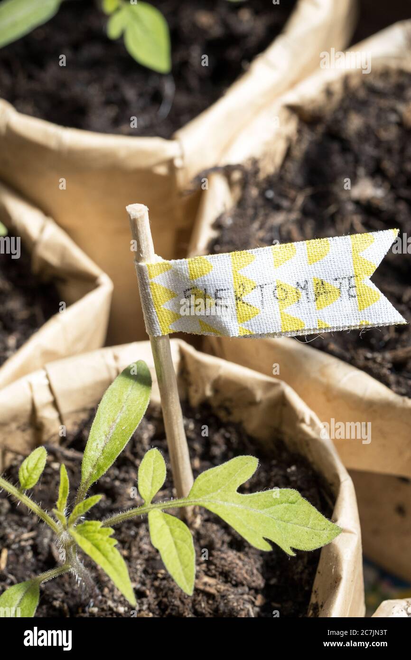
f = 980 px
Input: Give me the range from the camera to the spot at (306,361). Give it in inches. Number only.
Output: 9.8
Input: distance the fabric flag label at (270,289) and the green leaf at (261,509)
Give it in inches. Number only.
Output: 1.6
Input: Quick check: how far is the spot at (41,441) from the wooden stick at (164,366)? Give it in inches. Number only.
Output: 2.5
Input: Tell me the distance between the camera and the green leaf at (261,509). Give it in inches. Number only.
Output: 7.2
